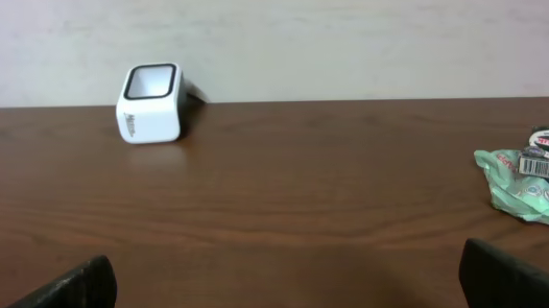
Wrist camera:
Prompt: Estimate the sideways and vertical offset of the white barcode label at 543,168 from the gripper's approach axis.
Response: Go 25.8 centimetres to the right and 7.8 centimetres down.

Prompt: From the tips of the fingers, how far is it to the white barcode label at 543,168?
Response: Estimated at 35.1 centimetres.

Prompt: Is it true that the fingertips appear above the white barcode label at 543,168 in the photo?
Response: No.

